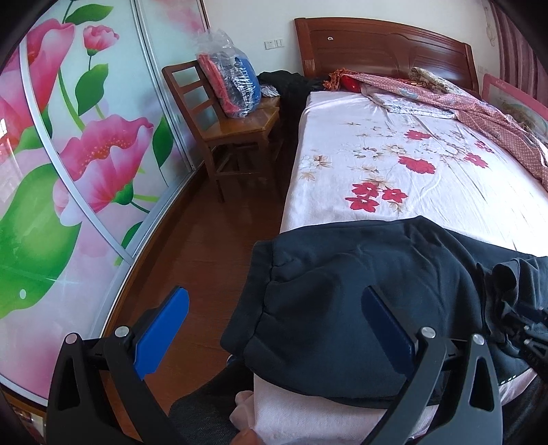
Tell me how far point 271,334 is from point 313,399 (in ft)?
0.30

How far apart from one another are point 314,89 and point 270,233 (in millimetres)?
983

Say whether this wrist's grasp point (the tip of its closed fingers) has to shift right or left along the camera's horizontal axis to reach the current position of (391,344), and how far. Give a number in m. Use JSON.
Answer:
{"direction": "right", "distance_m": 0.050}

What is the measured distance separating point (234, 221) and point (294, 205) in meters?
0.80

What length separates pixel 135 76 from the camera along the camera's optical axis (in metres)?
0.73

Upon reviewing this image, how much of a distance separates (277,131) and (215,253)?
0.79 m

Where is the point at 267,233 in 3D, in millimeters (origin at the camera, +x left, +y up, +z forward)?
(33, -16, 1041)

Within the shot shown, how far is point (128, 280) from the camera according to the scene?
2.672ft

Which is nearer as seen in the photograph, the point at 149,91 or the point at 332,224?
the point at 332,224

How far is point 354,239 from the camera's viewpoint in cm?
26.8

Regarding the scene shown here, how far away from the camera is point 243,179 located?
4.589 ft

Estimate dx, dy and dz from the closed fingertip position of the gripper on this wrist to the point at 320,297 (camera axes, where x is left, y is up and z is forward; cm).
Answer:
(-4.6, -3.2, 6.6)

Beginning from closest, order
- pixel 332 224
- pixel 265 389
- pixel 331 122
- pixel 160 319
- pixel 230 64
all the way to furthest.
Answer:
pixel 160 319 → pixel 265 389 → pixel 332 224 → pixel 331 122 → pixel 230 64

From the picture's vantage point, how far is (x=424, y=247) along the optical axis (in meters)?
0.24

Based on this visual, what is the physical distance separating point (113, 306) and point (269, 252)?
0.91 metres

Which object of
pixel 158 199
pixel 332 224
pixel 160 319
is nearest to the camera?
pixel 160 319

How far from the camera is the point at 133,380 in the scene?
40 millimetres

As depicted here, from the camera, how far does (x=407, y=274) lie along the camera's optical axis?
0.21m

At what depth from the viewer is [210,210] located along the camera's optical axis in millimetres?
1246

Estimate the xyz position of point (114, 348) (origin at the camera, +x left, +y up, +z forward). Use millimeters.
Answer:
(58, -43, 51)

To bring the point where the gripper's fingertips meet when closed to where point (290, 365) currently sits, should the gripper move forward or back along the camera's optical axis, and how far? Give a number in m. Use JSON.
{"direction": "forward", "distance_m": 0.030}

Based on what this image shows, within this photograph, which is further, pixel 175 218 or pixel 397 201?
pixel 175 218

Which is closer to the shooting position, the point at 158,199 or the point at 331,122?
the point at 331,122

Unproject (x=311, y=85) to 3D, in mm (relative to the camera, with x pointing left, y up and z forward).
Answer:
(-250, 954, 1135)

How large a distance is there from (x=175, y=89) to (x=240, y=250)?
0.84 m

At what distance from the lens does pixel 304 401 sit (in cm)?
16.8

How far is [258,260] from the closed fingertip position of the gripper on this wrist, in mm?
134
